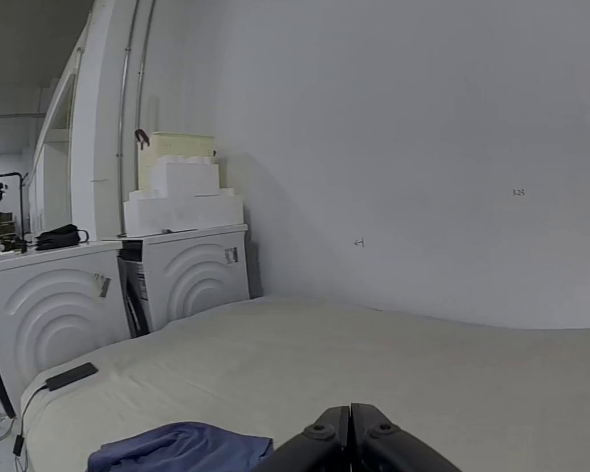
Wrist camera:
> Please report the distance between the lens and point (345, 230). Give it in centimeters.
140.9 centimeters.
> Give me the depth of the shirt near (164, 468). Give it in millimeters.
423 millimeters.
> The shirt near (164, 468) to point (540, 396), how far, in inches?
29.0 inches.
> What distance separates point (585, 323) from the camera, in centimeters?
76.4 centimeters.
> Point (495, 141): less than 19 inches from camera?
No.
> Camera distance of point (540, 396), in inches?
19.0 inches.
